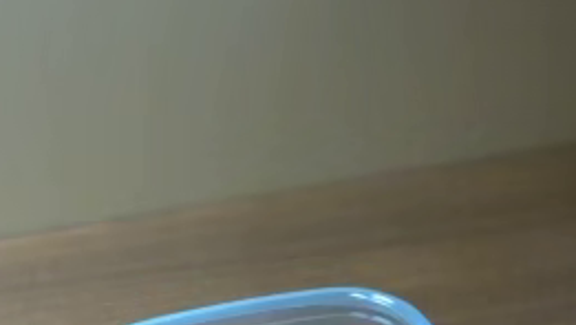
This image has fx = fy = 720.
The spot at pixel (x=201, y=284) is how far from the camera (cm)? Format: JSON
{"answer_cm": 50.6}
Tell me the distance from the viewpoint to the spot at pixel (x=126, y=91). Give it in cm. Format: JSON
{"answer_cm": 58.6}
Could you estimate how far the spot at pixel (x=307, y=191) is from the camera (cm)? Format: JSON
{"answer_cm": 64.5}
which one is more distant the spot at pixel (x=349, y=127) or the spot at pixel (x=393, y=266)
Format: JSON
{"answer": "spot at pixel (x=349, y=127)"}
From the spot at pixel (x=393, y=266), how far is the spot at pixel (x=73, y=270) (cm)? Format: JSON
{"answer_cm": 24.1}
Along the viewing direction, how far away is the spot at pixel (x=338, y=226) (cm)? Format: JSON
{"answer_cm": 57.6}
